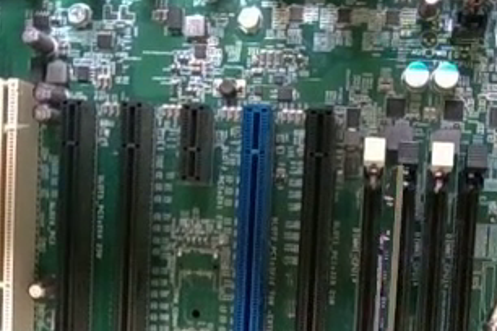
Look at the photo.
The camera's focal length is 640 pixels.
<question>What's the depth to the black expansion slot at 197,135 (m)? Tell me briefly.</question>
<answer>Depth: 0.208m.</answer>
